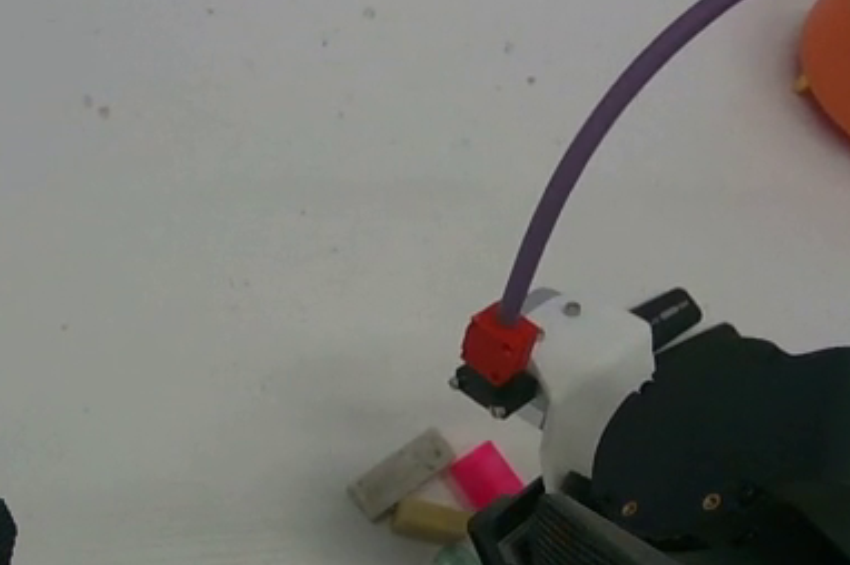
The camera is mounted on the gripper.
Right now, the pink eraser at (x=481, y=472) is 11.3in from the gripper tips.
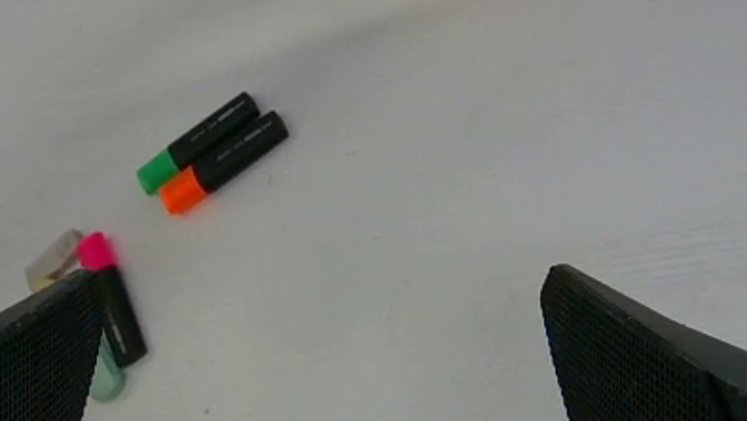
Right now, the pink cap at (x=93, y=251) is 17.5in from the gripper tips.
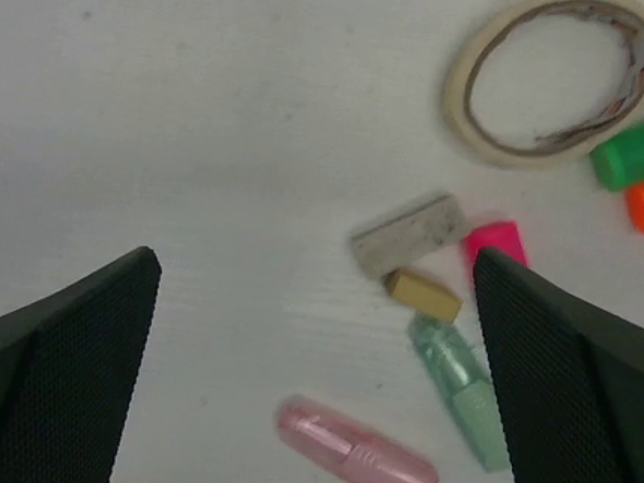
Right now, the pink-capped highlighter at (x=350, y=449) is 6.5in from the gripper tips.
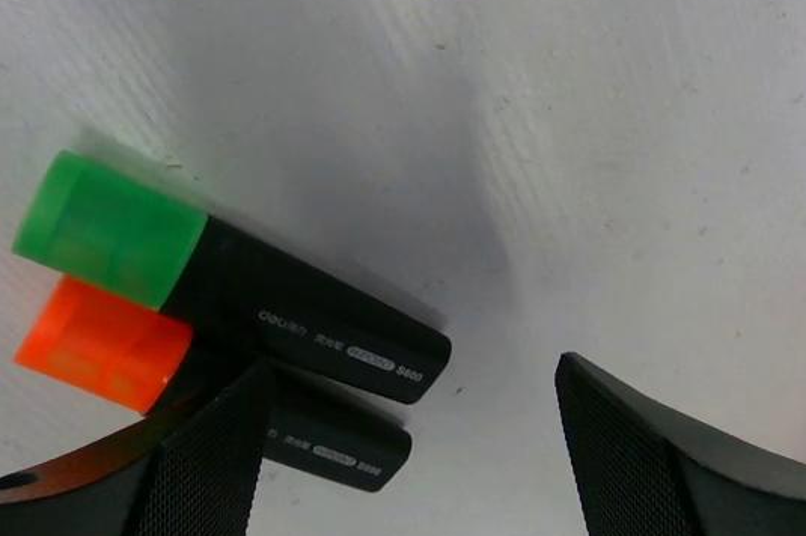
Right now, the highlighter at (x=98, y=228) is 3.0in from the gripper tips.
